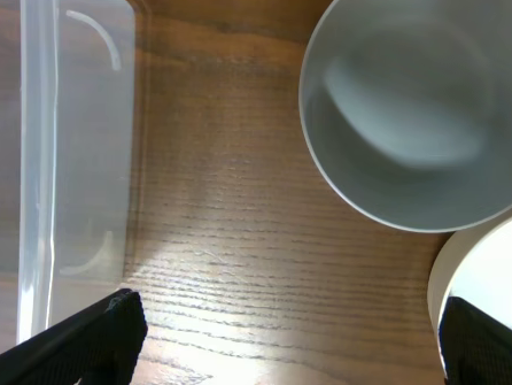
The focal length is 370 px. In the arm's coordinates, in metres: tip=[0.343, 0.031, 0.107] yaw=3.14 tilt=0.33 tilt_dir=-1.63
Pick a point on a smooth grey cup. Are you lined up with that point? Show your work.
Smooth grey cup: pixel (440, 92)
Going straight down, the gripper lands at: (283, 227)
Error right in the picture: about 0.085 m
Error up in the picture: about 0.077 m
Picture right, in the arm's axes = (cos(yaw), sin(yaw)) = (cos(3.14), sin(3.14)) = (-1.000, 0.002)
Picture up, in the arm's axes = (-sin(yaw), cos(yaw)) = (-0.002, -1.000)
Move = error right * picture right + error up * picture up = 0.085 * (-1.000, 0.002) + 0.077 * (-0.002, -1.000) = (-0.085, -0.077) m
New position = tip + move = (0.343, 0.031) + (-0.085, -0.077) = (0.258, -0.046) m
Distance to move = sqrt((-0.085)^2 + (-0.077)^2) = 0.115 m
Lined up (within 0.02 m)? 0.115 >= 0.02, so no
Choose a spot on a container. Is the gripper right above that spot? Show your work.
Container: pixel (29, 44)
Going straight down, the gripper lands at: (283, 227)
Error right in the picture: about -0.138 m
Error up in the picture: about 0.102 m
Picture right, in the arm's axes = (cos(yaw), sin(yaw)) = (cos(3.14), sin(3.14)) = (-1.000, 0.002)
Picture up, in the arm's axes = (-sin(yaw), cos(yaw)) = (-0.002, -1.000)
Move = error right * picture right + error up * picture up = -0.138 * (-1.000, 0.002) + 0.102 * (-0.002, -1.000) = (0.138, -0.102) m
New position = tip + move = (0.343, 0.031) + (0.138, -0.102) = (0.481, -0.071) m
Distance to move = sqrt(0.138^2 + (-0.102)^2) = 0.172 m
Lined up (within 0.02 m)? 0.172 >= 0.02, so no
